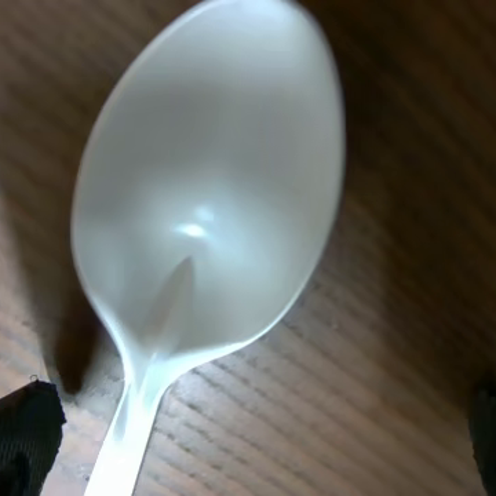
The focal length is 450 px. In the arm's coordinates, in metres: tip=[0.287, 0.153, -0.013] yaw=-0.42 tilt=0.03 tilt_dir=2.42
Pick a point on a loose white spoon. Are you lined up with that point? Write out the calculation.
Loose white spoon: at (210, 207)
Where the gripper would land: (257, 396)
Error right in the image ≈ -0.008 m
Error up in the image ≈ 0.047 m
Image right, in the arm's axes = (cos(yaw), sin(yaw)) = (cos(-0.42), sin(-0.42)) = (0.913, -0.408)
Image up, in the arm's axes = (-sin(yaw), cos(yaw)) = (0.408, 0.913)
Move = error right * image right + error up * image up = -0.008 * (0.913, -0.408) + 0.047 * (0.408, 0.913) = (0.012, 0.046) m
Target = tip + move = (0.287, 0.153) + (0.012, 0.046) = (0.299, 0.199) m
Length of the move = sqrt(0.012^2 + 0.046^2) = 0.048 m
Lined up (within 0.02 m)? 0.048 >= 0.02, so no
